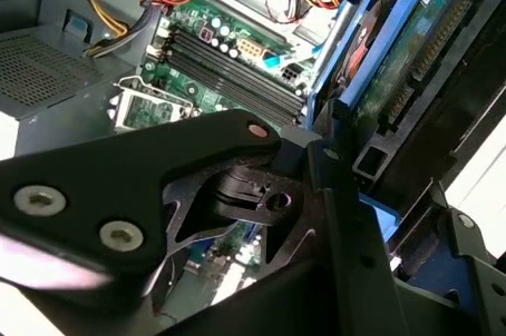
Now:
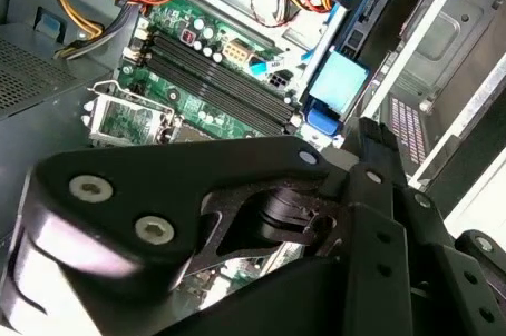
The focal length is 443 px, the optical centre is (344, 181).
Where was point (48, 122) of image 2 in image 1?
[79, 115]
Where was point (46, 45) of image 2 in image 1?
[74, 44]
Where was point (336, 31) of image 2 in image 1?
[342, 26]
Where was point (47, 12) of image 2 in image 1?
[75, 14]
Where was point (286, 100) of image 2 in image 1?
[297, 92]
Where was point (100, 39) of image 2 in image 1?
[124, 38]
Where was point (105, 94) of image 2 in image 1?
[129, 88]
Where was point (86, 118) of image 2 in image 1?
[111, 112]
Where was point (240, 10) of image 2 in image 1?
[254, 9]
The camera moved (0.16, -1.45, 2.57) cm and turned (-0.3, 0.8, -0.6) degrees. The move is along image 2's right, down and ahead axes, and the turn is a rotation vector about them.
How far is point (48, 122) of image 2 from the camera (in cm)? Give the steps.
In image 1: (79, 115)
Lens distortion: small
Without the rotation = (79, 115) rotated by (0.3, -0.8, 0.6) degrees = (71, 109)
Disparity in x = 71 - 48 = 23 px
Pixels from centre = 71 - 344 = -273 px
Depth = (focal length * move right - pixels from centre * move ahead) / disparity = (443 * 0.16 - (-273) * 2.57) / 23 = (70.88 - (-701.61)) / 23 = 772.49 / 23 = 33.6 cm
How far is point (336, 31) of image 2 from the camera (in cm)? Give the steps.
In image 1: (342, 26)
Lens distortion: small
Without the rotation = (342, 26) rotated by (0.3, -0.8, 0.6) degrees = (337, 23)
Disparity in y = 23 - 31 = -8 px, too small to triangulate
Estimated depth ~ 22.4 cm
